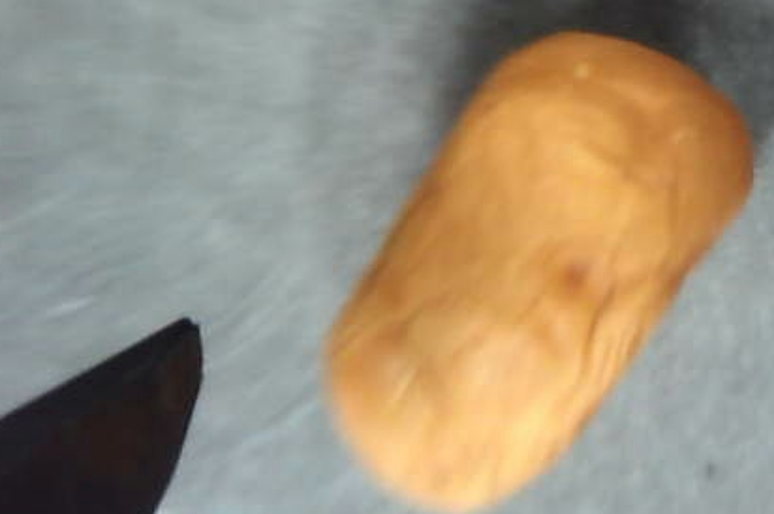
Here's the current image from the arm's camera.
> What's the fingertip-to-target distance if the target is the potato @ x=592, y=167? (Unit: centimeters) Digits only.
2.9
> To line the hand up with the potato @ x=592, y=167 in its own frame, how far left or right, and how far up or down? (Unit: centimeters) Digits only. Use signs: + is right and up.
[1.3, 2.3]
